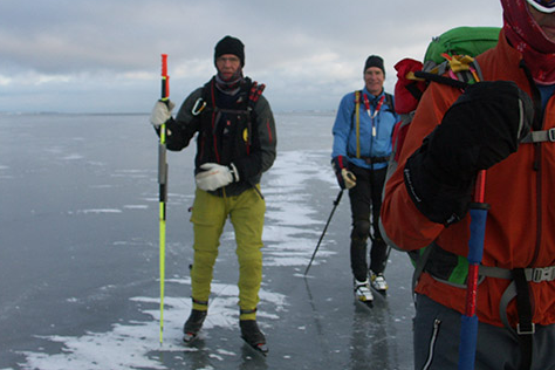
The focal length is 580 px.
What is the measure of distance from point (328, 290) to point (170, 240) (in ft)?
8.75

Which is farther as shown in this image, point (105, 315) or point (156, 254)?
point (156, 254)

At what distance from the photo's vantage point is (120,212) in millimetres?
9449

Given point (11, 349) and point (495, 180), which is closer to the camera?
point (495, 180)

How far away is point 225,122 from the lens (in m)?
4.60

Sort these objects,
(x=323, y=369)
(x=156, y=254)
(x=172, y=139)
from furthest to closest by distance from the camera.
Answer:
(x=156, y=254) → (x=172, y=139) → (x=323, y=369)

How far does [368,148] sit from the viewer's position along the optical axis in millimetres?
5616

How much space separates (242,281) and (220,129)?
1.20 m

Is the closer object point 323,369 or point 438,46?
point 438,46

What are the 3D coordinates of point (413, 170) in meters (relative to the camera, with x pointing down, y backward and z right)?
(-0.04, -1.62, 0.38)

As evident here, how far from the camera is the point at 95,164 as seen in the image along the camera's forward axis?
16.5 meters

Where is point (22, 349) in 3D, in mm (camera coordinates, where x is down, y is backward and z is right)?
(1230, -4345, -1901)

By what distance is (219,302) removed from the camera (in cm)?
540

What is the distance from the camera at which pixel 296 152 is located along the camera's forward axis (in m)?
20.7

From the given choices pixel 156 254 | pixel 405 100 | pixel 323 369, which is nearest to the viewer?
pixel 405 100

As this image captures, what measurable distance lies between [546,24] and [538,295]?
2.78 feet

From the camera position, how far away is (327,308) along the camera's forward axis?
207 inches

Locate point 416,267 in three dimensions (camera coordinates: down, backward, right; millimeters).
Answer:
(288, -2020, 483)

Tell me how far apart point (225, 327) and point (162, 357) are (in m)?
0.72

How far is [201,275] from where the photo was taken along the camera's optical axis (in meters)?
4.58

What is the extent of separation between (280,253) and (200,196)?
267 centimetres

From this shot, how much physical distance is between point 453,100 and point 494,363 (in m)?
0.82

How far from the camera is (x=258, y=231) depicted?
4.56 meters
